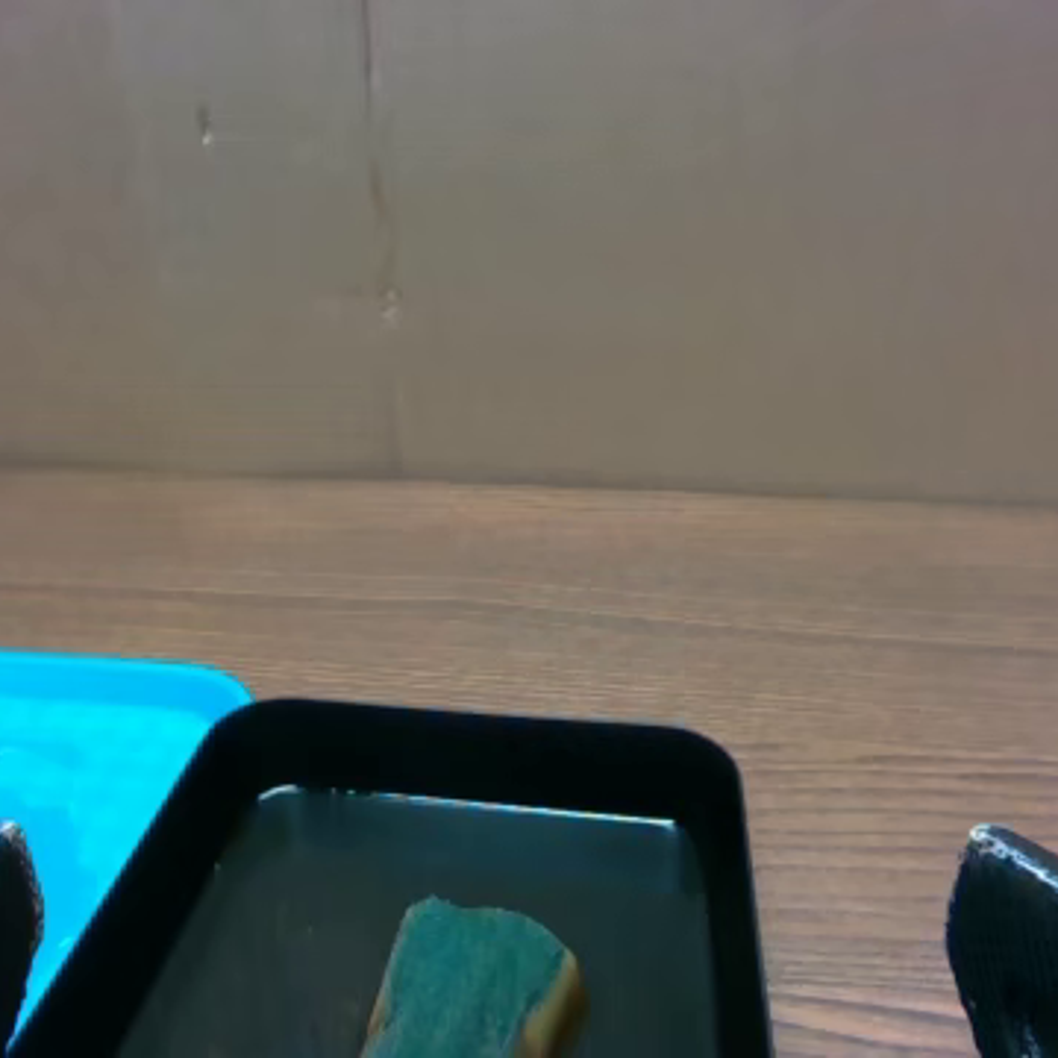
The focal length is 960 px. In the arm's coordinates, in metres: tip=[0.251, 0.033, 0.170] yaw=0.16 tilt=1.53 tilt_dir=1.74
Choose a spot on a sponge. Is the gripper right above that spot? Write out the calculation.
Sponge: at (480, 988)
Going straight down, the gripper lands: below the image
Offset right in the image ≈ -0.006 m
Offset up in the image ≈ 0.107 m
Image right, in the arm's axes = (cos(yaw), sin(yaw)) = (cos(0.16), sin(0.16)) = (0.987, 0.159)
Image up, in the arm's axes = (-sin(yaw), cos(yaw)) = (-0.159, 0.987)
Move = offset right × image right + offset up × image up = -0.006 × (0.987, 0.159) + 0.107 × (-0.159, 0.987) = (-0.023, 0.105) m
Goal = tip + move = (0.251, 0.033) + (-0.023, 0.105) = (0.228, 0.138) m
Distance to move = √((-0.023)² + 0.105²) = 0.107 m
Lined up (within 0.02 m)? 0.107 ≥ 0.02, so no
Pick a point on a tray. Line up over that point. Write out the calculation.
Tray: at (351, 809)
Going straight down, the gripper lands: below the image
Offset right in the image ≈ -0.058 m
Offset up in the image ≈ 0.207 m
Image right, in the arm's axes = (cos(yaw), sin(yaw)) = (cos(0.16), sin(0.16)) = (0.987, 0.159)
Image up, in the arm's axes = (-sin(yaw), cos(yaw)) = (-0.159, 0.987)
Move = offset right × image right + offset up × image up = -0.058 × (0.987, 0.159) + 0.207 × (-0.159, 0.987) = (-0.090, 0.195) m
Goal = tip + move = (0.251, 0.033) + (-0.090, 0.195) = (0.161, 0.228) m
Distance to move = √((-0.090)² + 0.195²) = 0.215 m
Lined up before the move (within 0.02 m)? 0.215 ≥ 0.02, so no
